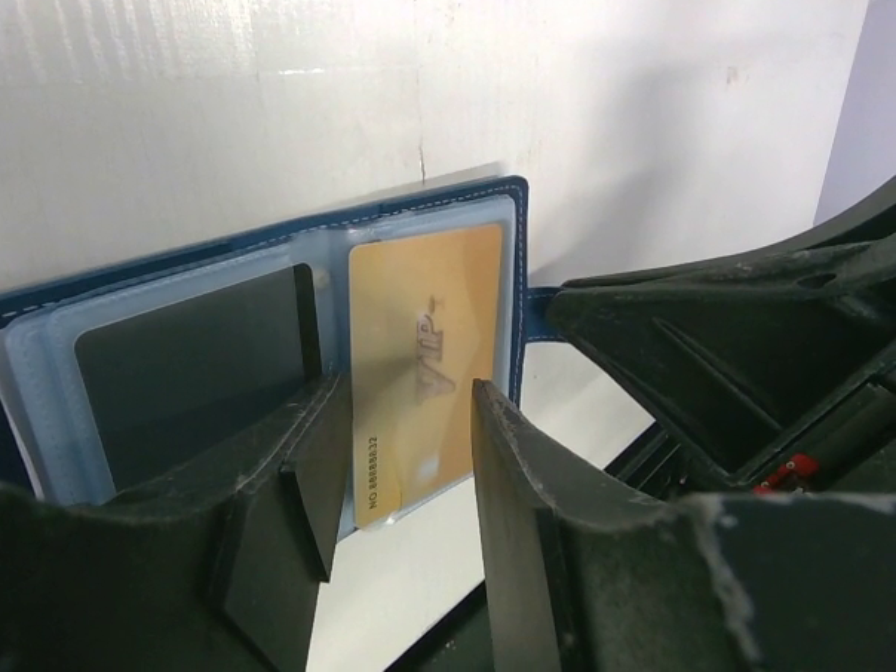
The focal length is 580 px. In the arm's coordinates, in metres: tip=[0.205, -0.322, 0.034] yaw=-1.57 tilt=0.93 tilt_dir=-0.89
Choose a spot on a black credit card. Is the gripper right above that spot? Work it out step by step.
Black credit card: pixel (181, 374)
Going straight down, the gripper lands at: (371, 367)
Offset right in the image ≈ -0.050 m
Offset up in the image ≈ 0.014 m
Image right, in the arm's axes = (cos(yaw), sin(yaw)) = (cos(-1.57), sin(-1.57)) = (0.001, -1.000)
Image up, in the arm's axes = (-sin(yaw), cos(yaw)) = (1.000, 0.001)
Move = offset right × image right + offset up × image up = -0.050 × (0.001, -1.000) + 0.014 × (1.000, 0.001) = (0.014, 0.050) m
Target = tip + move = (0.205, -0.322) + (0.014, 0.050) = (0.219, -0.272) m
Distance to move = √(0.014² + 0.050²) = 0.052 m
Lined up (within 0.02 m)? 0.052 ≥ 0.02, so no
